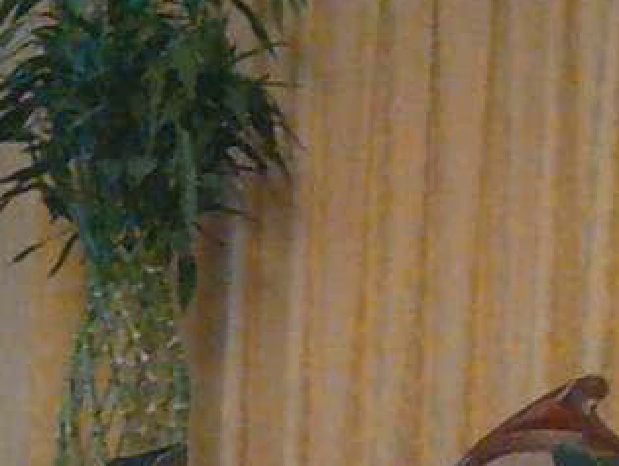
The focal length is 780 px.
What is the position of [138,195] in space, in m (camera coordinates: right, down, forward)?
(-0.376, -0.081, 1.729)

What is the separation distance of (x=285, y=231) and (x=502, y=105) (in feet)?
2.404

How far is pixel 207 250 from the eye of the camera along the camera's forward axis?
7.949 feet

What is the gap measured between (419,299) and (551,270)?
1.254ft

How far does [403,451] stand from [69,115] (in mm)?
1310

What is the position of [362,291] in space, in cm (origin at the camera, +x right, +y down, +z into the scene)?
(15.9, 17.7, 229.7)

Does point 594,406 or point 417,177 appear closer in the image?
point 594,406

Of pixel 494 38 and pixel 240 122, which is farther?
pixel 494 38

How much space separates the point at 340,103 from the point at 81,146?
3.003ft

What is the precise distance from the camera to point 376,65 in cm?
232.2

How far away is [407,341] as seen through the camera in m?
2.246

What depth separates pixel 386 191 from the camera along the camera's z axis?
7.505ft

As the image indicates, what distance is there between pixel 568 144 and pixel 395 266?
1.936 feet

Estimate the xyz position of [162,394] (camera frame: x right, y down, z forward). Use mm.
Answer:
(-338, 372, 1771)

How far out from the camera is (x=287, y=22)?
7.932 ft

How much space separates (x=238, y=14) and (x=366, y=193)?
0.678m

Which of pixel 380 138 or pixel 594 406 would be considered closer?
pixel 594 406

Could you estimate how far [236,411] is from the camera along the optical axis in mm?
2362

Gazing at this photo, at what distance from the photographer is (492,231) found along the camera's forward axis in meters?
2.174

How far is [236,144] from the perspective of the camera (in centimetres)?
199.1

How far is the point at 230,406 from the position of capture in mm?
2363
